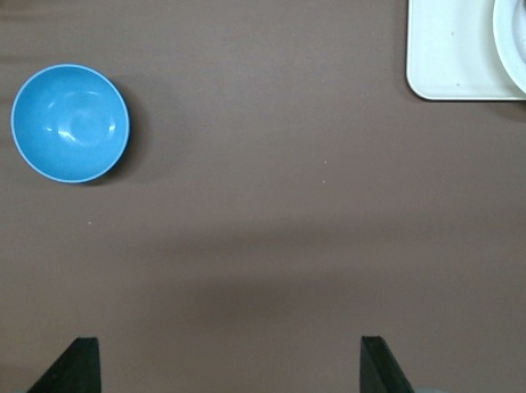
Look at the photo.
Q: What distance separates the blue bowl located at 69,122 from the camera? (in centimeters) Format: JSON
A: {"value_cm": 53.7}
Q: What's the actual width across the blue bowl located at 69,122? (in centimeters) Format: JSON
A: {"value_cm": 13.0}
